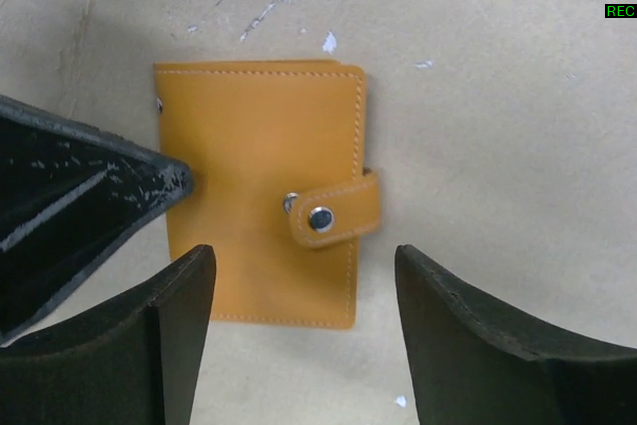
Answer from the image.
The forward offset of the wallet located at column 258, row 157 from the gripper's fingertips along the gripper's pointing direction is 0.041 m.
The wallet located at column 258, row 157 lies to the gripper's left.
